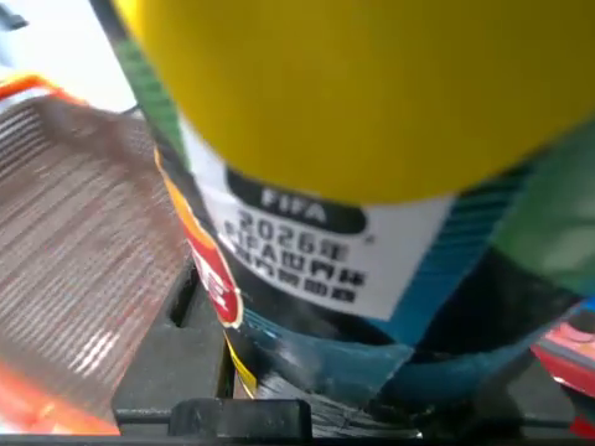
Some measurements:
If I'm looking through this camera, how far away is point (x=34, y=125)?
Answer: Approximately 61.3 centimeters
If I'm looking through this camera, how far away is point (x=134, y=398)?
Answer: Approximately 7.0 centimeters
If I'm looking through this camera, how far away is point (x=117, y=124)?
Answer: Approximately 61.1 centimeters
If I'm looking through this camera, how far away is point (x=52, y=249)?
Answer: Approximately 50.5 centimeters
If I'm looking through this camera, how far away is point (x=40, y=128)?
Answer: Approximately 62.1 centimeters
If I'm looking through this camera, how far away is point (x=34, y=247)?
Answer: Approximately 50.7 centimeters
